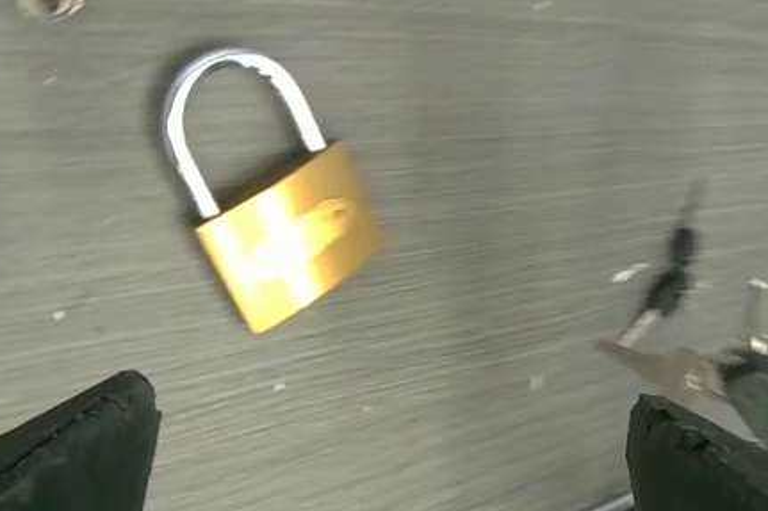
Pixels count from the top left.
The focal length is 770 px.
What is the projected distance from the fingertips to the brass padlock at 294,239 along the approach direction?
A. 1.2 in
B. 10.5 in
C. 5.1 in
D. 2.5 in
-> C
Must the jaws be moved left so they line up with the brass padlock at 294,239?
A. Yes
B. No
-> A
